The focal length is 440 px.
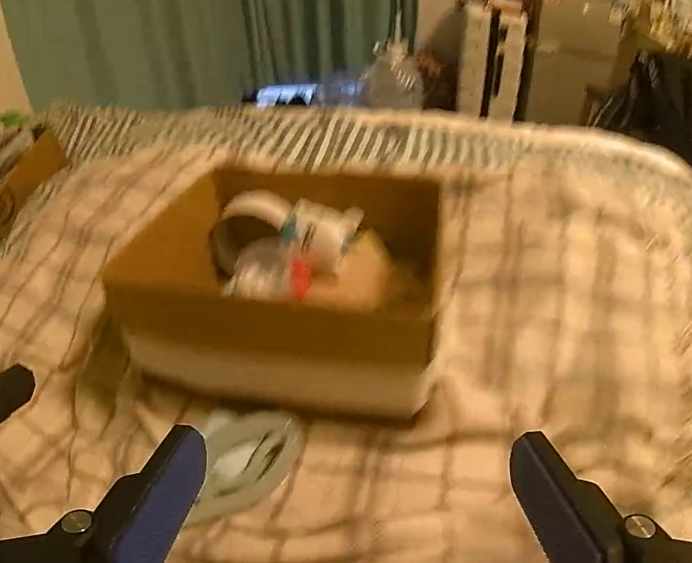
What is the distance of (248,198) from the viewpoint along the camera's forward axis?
16.00 inches

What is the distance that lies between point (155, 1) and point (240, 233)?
1.48 meters

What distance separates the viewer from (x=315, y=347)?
0.816 ft

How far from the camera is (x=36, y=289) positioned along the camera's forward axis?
39.3 centimetres

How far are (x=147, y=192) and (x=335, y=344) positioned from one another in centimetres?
35.1

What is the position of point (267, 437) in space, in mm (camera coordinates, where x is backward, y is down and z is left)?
(-278, 103, 53)

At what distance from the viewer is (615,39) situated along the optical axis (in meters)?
1.53

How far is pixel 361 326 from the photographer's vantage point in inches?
9.22

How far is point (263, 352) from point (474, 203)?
29.5 centimetres

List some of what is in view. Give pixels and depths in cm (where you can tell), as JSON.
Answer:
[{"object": "coiled white cable", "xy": [246, 466]}, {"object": "white toy", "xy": [321, 237], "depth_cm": 35.7}]

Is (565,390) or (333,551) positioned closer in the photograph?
(333,551)

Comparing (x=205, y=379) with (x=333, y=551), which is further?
(x=205, y=379)

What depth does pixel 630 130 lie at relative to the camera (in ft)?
3.85

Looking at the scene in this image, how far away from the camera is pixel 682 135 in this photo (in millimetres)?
1027

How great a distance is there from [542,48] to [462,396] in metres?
1.92

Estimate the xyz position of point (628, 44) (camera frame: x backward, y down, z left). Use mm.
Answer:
(-1643, -1224, -1392)

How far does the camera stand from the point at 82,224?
1.433 ft
